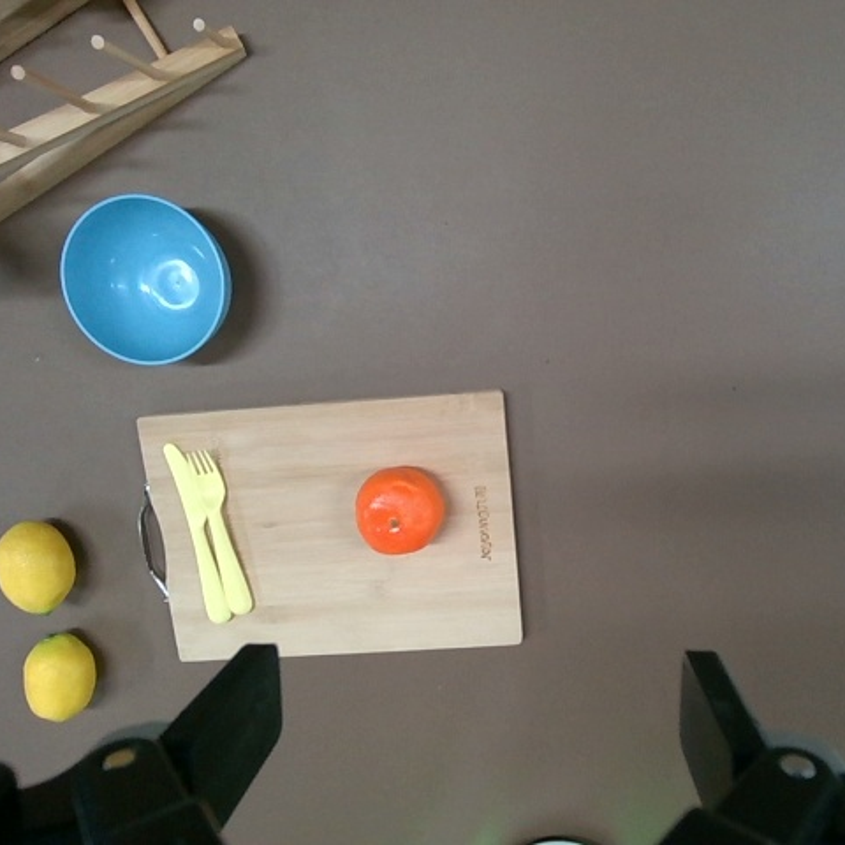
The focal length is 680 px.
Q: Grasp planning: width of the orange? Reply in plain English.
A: To fit around the orange, the fingers should spread 2.8 inches.
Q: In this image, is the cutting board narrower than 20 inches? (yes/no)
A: yes
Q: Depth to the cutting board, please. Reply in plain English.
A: The cutting board lies at roughly 25.0 inches from the camera.
